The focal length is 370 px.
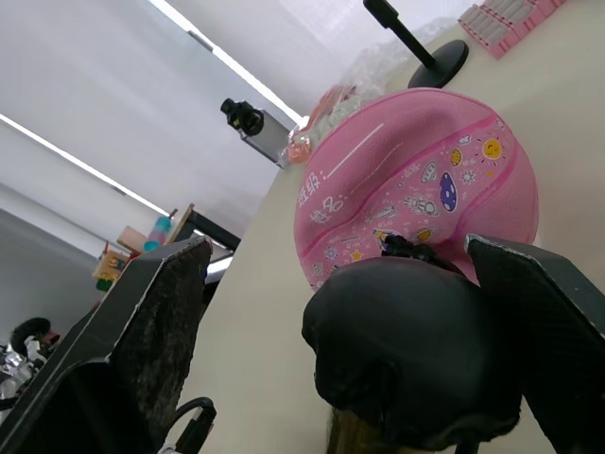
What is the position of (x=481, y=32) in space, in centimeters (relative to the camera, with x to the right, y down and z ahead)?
(22.4, -24.0, 45.9)

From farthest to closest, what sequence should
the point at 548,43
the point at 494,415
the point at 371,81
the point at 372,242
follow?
the point at 371,81, the point at 548,43, the point at 372,242, the point at 494,415

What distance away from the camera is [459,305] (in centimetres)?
7.3

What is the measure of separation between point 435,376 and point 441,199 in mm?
177

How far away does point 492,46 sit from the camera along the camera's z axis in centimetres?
42.4

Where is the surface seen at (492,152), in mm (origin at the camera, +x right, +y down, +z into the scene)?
(107, -40, 206)

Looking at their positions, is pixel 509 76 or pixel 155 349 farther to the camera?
pixel 509 76

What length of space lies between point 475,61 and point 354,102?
17.6cm

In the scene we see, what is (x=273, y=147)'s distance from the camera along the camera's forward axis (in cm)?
81.0

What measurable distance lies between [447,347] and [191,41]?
3.552 ft

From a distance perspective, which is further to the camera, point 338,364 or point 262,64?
point 262,64

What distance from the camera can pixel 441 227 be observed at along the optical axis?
22.5 centimetres

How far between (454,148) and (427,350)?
0.177 meters

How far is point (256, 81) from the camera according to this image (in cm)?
93.7

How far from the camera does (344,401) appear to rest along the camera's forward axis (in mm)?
65

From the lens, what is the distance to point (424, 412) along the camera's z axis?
0.061 meters

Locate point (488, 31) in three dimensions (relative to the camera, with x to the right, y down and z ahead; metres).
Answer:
(0.226, -0.234, 0.446)

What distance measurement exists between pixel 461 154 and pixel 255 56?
76.9 cm

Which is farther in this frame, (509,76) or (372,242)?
(509,76)

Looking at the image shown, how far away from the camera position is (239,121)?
791 mm

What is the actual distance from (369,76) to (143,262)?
0.569 m

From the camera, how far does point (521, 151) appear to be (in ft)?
0.690

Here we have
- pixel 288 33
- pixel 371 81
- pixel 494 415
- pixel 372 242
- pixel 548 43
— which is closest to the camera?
pixel 494 415
